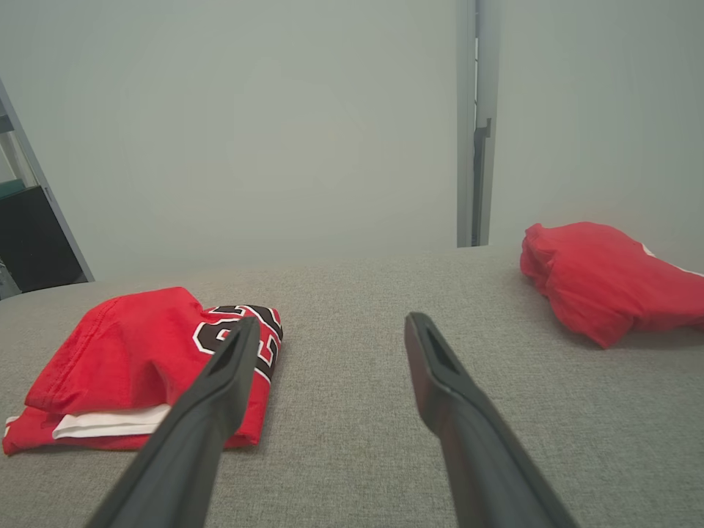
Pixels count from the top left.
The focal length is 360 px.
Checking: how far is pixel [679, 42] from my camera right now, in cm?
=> 65.0
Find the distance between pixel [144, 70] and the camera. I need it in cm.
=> 71.8
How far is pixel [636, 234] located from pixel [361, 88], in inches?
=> 25.6
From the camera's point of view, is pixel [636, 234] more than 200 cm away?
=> no
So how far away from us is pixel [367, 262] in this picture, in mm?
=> 500
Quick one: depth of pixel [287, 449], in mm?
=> 236
